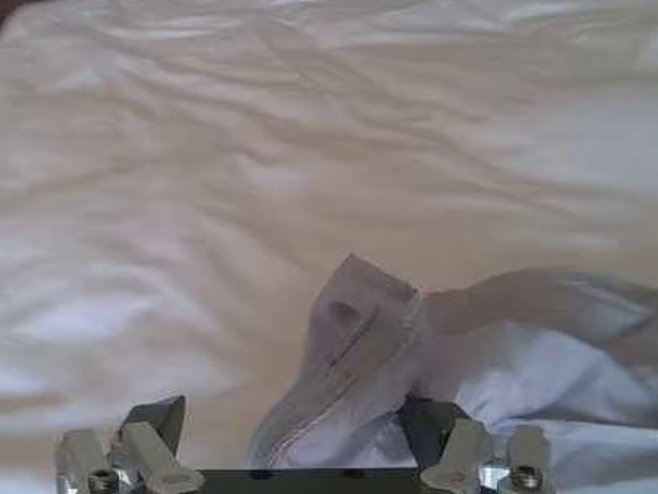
From where this photo was taken, how far away is the surface at x=13, y=248? Report lengths in inches. Round it.
Approximately 19 inches.
Depth estimate for the surface at x=435, y=63, please. Report lengths in inches. Round it.
Approximately 32 inches.
How far is the surface at x=13, y=248 located from the surface at x=435, y=63? Report lengths in inches. Round it.
Approximately 22 inches.
